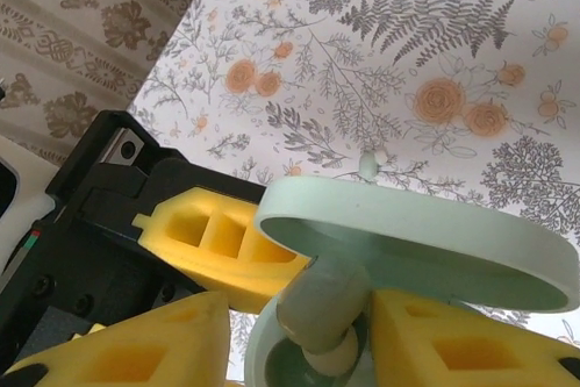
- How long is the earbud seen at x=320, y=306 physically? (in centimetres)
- Measured end to end, the earbud seen at x=320, y=306 is approximately 2.3 cm.
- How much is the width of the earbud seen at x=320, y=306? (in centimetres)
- The width across the earbud seen at x=320, y=306 works out to 1.5 cm.
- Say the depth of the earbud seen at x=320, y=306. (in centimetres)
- The distance between the lens and the earbud seen at x=320, y=306 is 8.4 cm.
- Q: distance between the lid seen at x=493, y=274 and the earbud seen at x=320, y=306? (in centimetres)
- The straight-line distance between the lid seen at x=493, y=274 and the earbud seen at x=320, y=306 is 3.8 cm.
